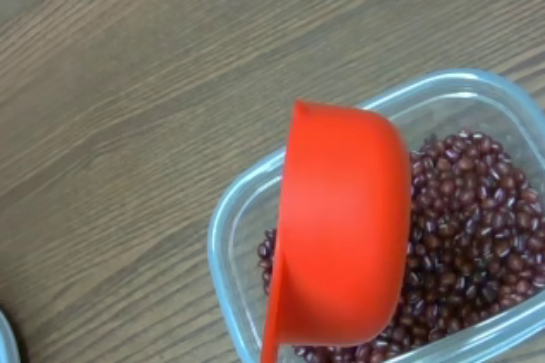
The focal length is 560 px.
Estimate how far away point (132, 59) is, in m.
0.41
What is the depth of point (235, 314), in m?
0.25
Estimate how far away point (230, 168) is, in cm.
35.9
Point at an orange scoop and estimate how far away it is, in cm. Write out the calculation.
Pixel: (345, 202)
Edge pixels: (274, 256), (402, 272)
Apparent size = sqrt((402 - 274)^2 + (272 - 256)^2) = 129 px
True size ≈ 2.8 cm
Depth = focal length * true size / apparent size = 560 * 2.8 / 129 = 12.2 cm
